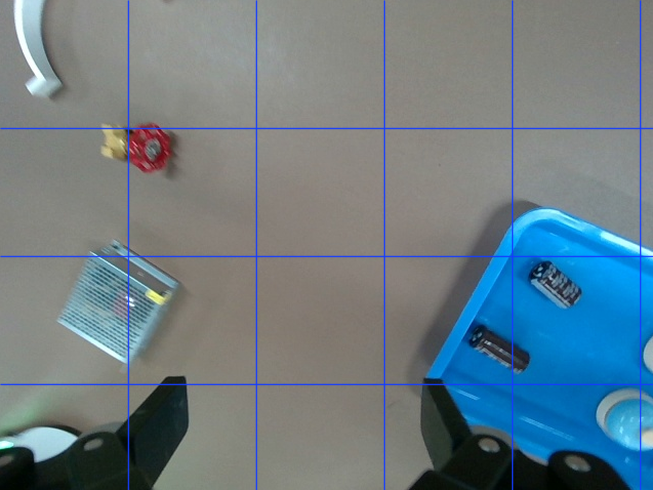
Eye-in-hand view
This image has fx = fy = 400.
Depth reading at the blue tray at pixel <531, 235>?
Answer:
42.5 centimetres
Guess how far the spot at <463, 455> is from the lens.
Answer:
10.0 centimetres
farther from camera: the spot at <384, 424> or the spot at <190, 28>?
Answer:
the spot at <384, 424>
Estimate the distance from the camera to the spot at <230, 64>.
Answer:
42.3 centimetres
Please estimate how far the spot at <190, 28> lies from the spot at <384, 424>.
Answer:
51.7 centimetres
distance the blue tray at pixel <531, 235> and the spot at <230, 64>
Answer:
37.1 centimetres
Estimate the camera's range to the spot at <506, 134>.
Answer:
40.8 centimetres
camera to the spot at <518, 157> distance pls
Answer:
41.2 centimetres
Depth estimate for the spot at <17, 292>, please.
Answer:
52.4 centimetres
